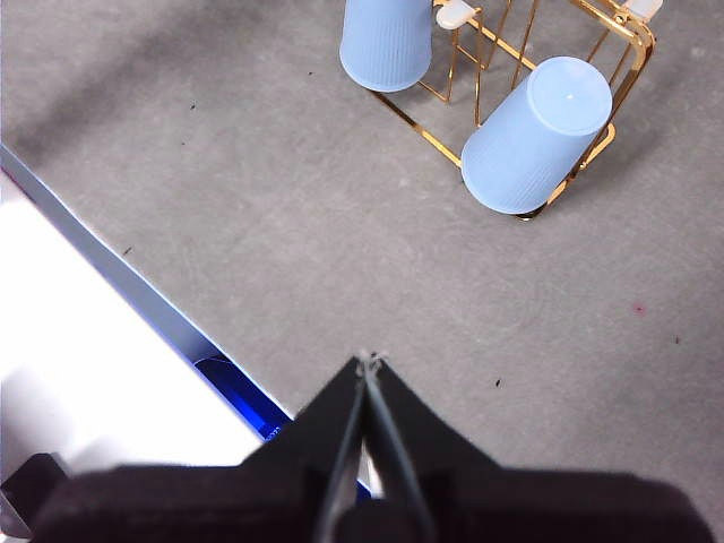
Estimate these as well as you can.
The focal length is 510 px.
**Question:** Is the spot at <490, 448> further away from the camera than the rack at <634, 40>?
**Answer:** Yes

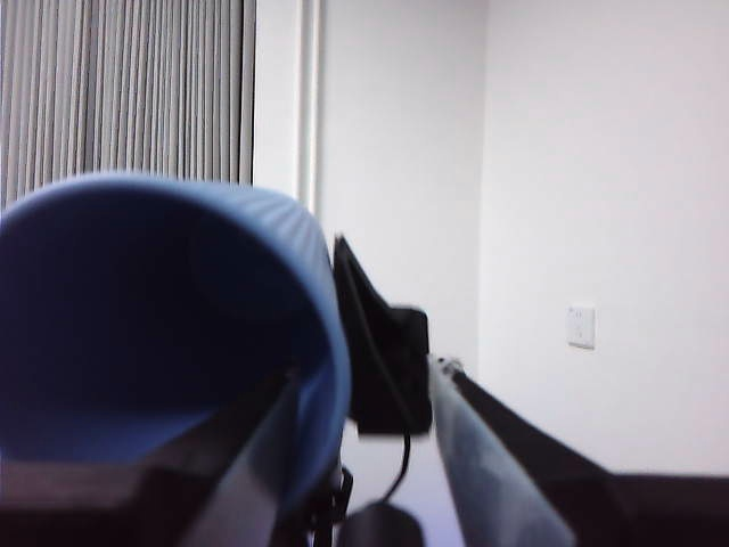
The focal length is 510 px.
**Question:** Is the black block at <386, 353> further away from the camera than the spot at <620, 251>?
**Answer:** No

